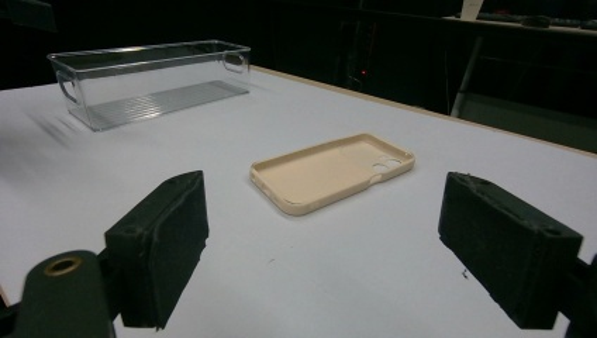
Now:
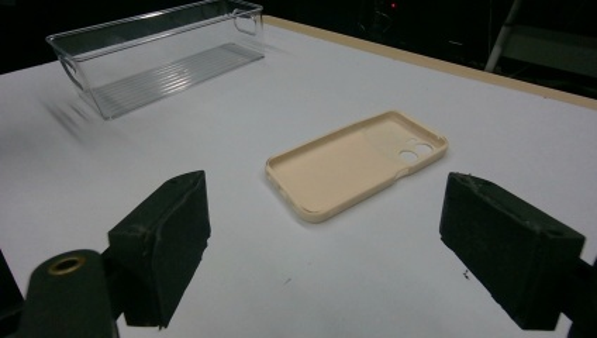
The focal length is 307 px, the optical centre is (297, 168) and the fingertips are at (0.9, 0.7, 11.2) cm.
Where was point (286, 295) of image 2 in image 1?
[270, 271]
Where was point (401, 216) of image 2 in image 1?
[376, 212]
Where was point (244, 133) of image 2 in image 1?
[229, 146]
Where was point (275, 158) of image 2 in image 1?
[260, 163]
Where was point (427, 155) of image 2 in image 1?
[397, 166]
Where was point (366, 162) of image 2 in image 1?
[343, 171]
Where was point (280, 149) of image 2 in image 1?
[264, 157]
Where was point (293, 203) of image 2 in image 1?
[276, 198]
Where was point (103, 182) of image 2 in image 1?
[89, 181]
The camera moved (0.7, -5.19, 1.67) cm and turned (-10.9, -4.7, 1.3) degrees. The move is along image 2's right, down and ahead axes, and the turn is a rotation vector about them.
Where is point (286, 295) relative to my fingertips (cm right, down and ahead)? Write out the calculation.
In image 1: (270, 271)
Lens distortion: small
Corrected for the turn = (270, 271) rotated by (10.9, 4.7, -1.3) degrees = (298, 209)
Disparity in y = 209 − 295 = -86 px
Pixels from centre = 209 − 168 = 41 px
Depth = (focal length × move down − pixels from centre × move ahead) ÷ disparity = (307 × (-5.19) − 41 × 1.67) ÷ (-86) = (-1593.33 − 68.47) ÷ (-86) = -1661.8 ÷ (-86) = 19.3 cm
Right of the camera = (x − centre x) × depth ÷ focal length = (286 − 297) × 19.3 ÷ 307 = -0.7 cm
Down from the camera = (y − centre y) × depth ÷ focal length = (295 − 168) × 19.3 ÷ 307 = 8.0 cm
From the fingertips = (right, down, depth) − fingertips = (-0.7, 8.0, 19.3) − (0.9, 0.7, 11.2) = (-1.6, 7.3, 8.1) cm
Is that point where the fingertips would close? no
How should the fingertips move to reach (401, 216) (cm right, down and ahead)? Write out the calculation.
In image 1: (376, 212)
Lens distortion: small
Corrected for the turn = (376, 212) rotated by (10.9, 4.7, -1.3) degrees = (403, 152)
Disparity in y = 152 − 216 = -64 px
Pixels from centre = 152 − 168 = -16 px
Depth = (focal length × move down − pixels from centre × move ahead) ÷ disparity = (307 × (-5.19) − (-16) × 1.67) ÷ (-64) = (-1593.33 − (-26.72)) ÷ (-64) = -1566.61 ÷ (-64) = 24.5 cm
Right of the camera = (x − centre x) × depth ÷ focal length = (401 − 297) × 24.5 ÷ 307 = 8.3 cm
Down from the camera = (y − centre y) × depth ÷ focal length = (216 − 168) × 24.5 ÷ 307 = 3.8 cm
From the fingertips = (right, down, depth) − fingertips = (8.3, 3.8, 24.5) − (0.9, 0.7, 11.2) = (7.4, 3.1, 13.3) cm
Is that point where the fingertips would close? no
